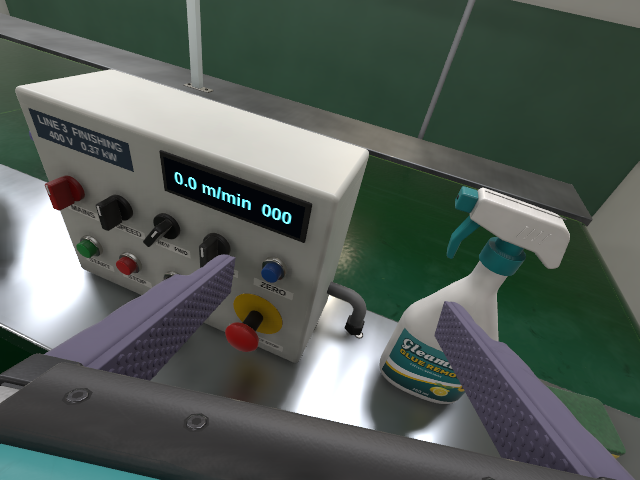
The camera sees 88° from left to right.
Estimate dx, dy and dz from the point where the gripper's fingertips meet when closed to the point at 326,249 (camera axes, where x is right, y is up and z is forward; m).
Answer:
(-0.004, 0.026, 0.098)

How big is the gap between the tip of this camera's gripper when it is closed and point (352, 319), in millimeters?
268

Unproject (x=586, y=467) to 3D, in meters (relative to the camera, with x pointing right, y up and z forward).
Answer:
(0.071, -0.060, 0.088)

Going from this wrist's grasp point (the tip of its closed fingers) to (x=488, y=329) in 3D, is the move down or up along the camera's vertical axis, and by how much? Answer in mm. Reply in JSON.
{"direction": "down", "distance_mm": 55}

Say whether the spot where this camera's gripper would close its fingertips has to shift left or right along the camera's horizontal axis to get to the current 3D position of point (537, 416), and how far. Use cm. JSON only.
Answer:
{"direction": "right", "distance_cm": 6.0}

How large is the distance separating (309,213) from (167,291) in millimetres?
157

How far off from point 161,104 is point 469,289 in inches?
14.40

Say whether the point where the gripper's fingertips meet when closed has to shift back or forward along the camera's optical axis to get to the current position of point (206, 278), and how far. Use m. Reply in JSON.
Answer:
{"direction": "back", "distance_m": 0.042}

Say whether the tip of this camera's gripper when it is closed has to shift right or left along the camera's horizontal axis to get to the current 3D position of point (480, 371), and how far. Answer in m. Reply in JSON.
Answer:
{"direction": "right", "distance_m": 0.060}

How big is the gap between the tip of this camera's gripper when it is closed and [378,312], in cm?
33.1

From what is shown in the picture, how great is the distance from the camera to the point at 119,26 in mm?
2657

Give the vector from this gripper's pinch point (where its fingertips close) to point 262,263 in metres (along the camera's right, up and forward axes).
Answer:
(-0.066, 0.012, 0.122)

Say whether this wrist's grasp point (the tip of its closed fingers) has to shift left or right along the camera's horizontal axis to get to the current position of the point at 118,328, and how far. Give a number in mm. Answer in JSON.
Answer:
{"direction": "left", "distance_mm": 75}

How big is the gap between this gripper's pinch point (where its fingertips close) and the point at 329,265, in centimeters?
16.1

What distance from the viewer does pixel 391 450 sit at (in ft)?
0.221

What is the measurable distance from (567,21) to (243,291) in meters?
2.311

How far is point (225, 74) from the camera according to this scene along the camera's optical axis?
2.572m

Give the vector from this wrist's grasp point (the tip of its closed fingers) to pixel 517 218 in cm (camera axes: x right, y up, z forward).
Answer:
(14.9, 5.2, 6.1)

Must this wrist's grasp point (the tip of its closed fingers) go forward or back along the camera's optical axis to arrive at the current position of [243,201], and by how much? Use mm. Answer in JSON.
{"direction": "forward", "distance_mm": 91}

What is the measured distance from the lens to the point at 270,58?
2389mm
